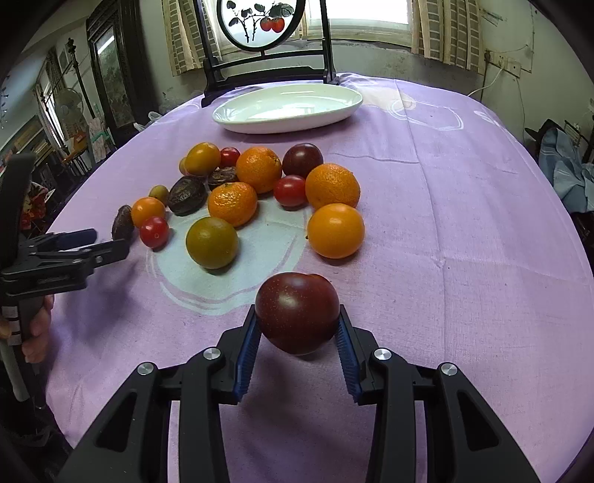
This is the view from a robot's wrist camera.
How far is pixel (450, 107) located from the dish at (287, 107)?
roughly 13.8 inches
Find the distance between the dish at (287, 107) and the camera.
roughly 14.3 inches
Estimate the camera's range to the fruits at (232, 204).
roughly 6.8 inches
